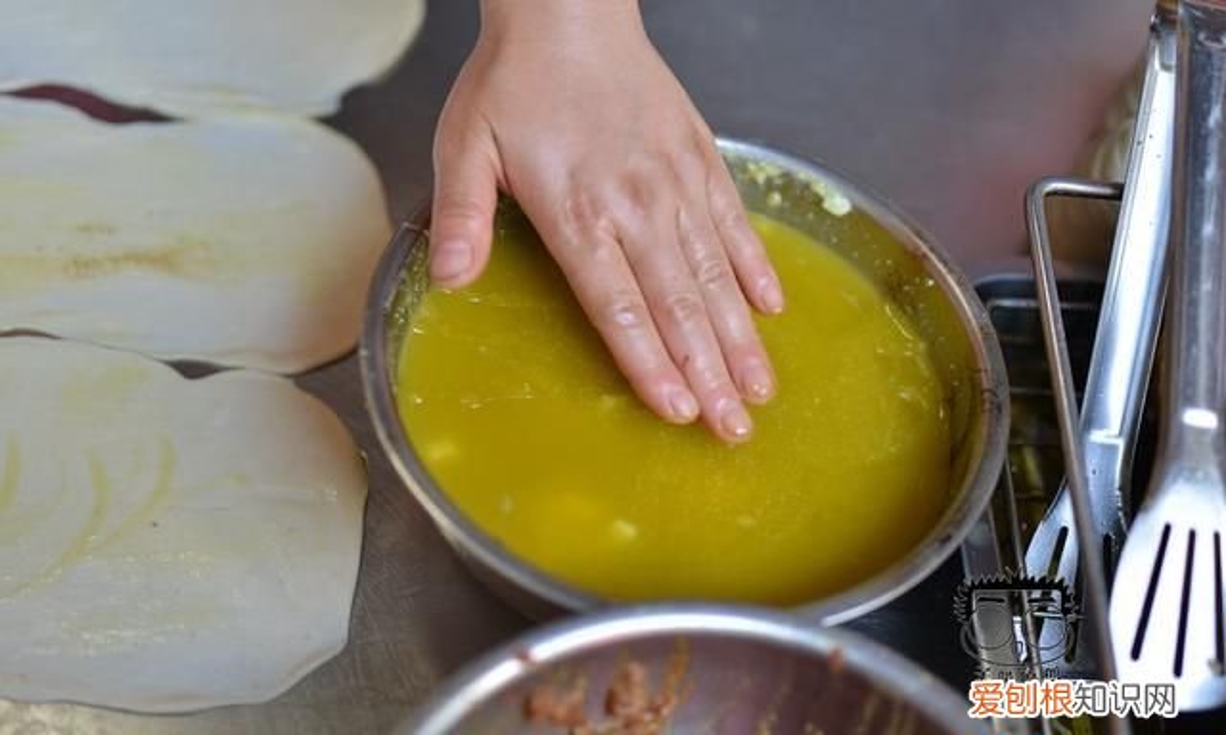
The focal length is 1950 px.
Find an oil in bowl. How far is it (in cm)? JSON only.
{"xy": [656, 475], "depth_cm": 66.8}
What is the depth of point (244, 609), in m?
0.662
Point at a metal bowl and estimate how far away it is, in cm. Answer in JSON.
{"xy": [838, 232], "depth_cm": 75.2}
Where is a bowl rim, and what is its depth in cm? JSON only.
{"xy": [818, 607], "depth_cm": 60.0}
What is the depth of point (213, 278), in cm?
76.9
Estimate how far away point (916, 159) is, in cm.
87.9
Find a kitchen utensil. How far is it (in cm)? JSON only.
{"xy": [1117, 360], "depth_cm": 67.0}
